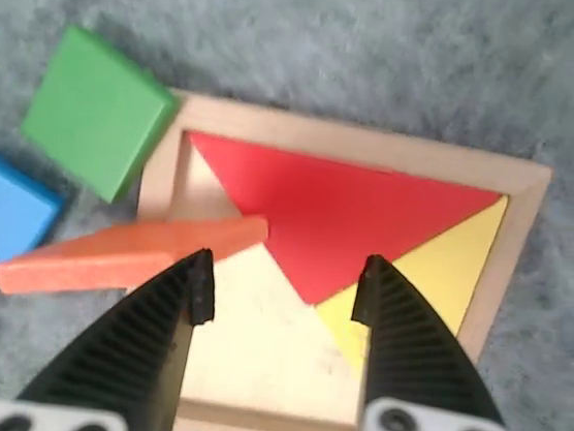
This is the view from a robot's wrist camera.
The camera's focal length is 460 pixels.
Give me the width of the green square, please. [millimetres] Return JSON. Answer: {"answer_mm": 36}
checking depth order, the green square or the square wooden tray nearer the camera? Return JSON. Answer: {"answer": "green square"}
